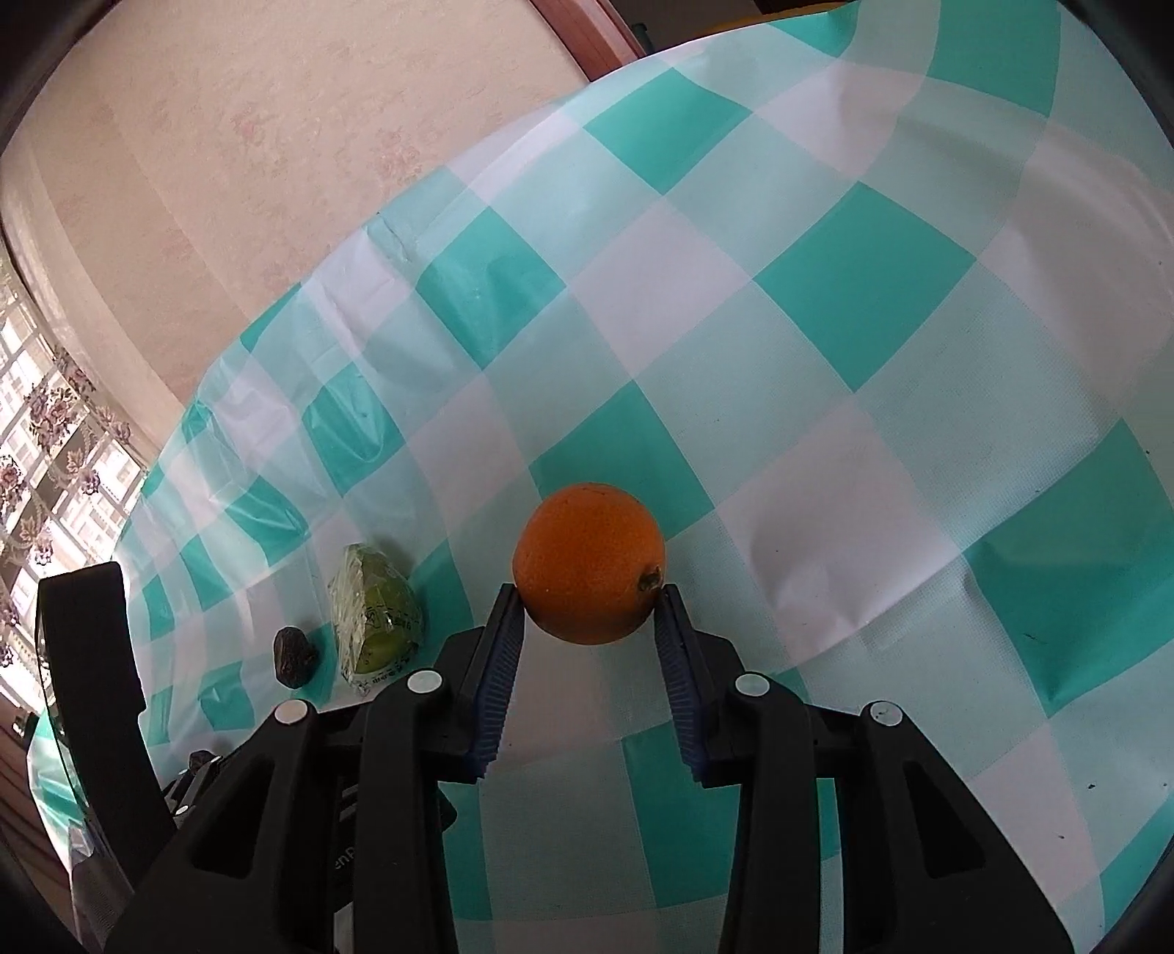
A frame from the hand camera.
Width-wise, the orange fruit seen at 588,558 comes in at 3.8 cm.
